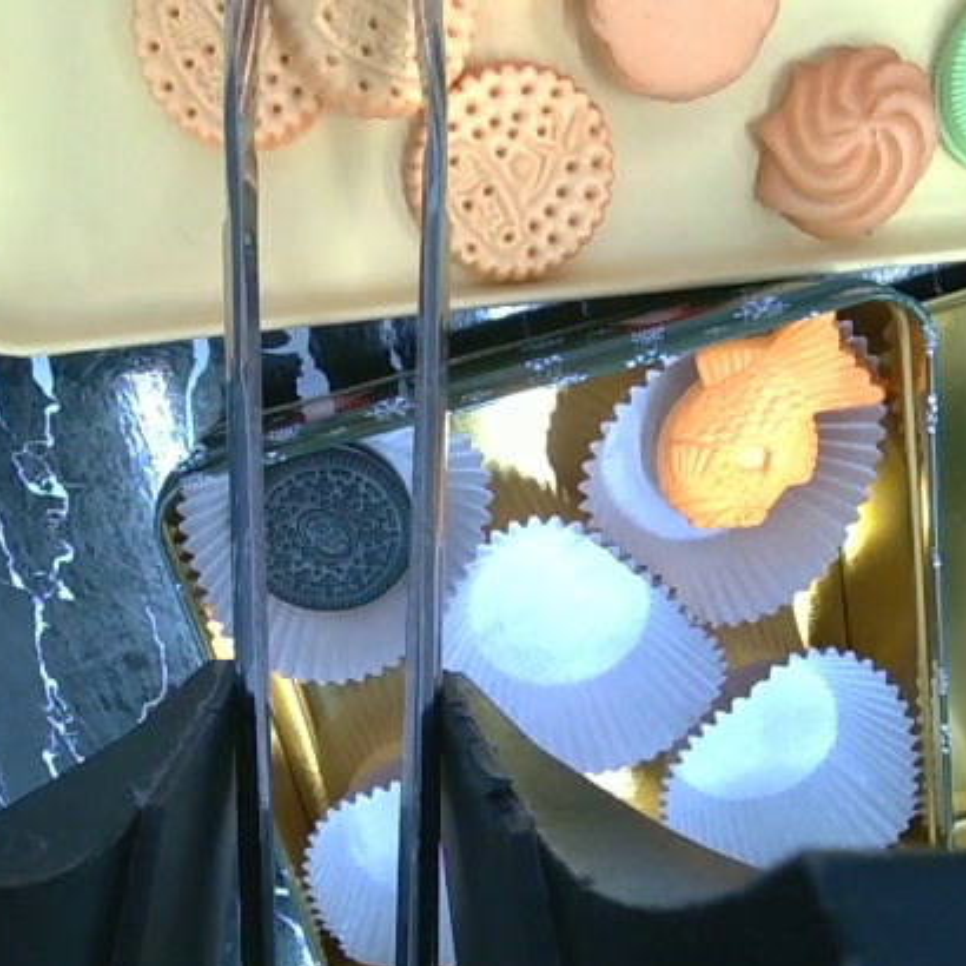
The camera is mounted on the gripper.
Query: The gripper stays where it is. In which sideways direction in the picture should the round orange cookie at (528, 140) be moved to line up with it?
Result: left
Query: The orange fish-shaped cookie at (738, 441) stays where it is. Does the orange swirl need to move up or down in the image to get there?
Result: down
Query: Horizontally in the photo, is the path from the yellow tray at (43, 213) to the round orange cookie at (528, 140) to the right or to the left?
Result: right
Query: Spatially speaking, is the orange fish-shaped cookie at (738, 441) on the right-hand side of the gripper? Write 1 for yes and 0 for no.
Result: 1
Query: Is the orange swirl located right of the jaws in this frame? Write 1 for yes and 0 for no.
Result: 1
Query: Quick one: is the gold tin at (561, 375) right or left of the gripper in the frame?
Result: right
